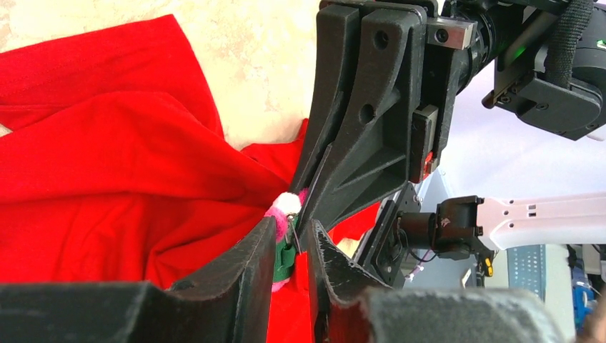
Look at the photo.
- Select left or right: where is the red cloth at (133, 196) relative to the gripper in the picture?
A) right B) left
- B
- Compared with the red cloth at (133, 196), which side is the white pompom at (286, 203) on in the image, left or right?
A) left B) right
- B
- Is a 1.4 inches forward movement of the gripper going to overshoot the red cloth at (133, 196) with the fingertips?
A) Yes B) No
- B
